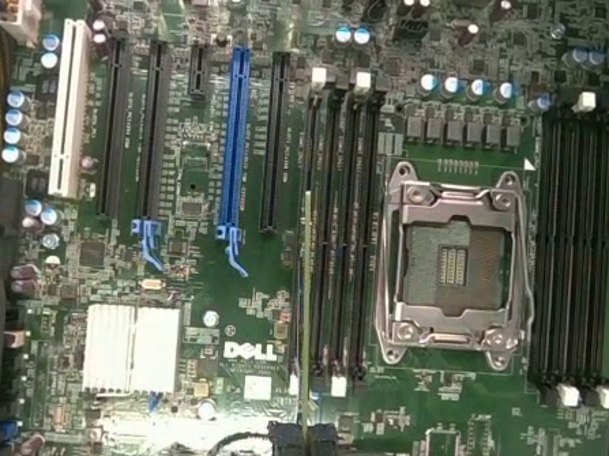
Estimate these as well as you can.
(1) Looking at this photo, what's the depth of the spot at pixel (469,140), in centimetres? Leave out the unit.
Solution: 28.1
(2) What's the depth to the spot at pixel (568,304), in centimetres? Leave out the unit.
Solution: 28.3
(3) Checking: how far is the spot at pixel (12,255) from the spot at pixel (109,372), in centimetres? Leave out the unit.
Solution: 7.4
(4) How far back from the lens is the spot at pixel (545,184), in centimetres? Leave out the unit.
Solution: 28.5
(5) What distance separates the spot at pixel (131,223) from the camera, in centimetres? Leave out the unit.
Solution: 26.6
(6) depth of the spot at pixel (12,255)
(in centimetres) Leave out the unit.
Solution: 25.2
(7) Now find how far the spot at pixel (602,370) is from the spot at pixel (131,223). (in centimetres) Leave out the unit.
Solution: 25.5
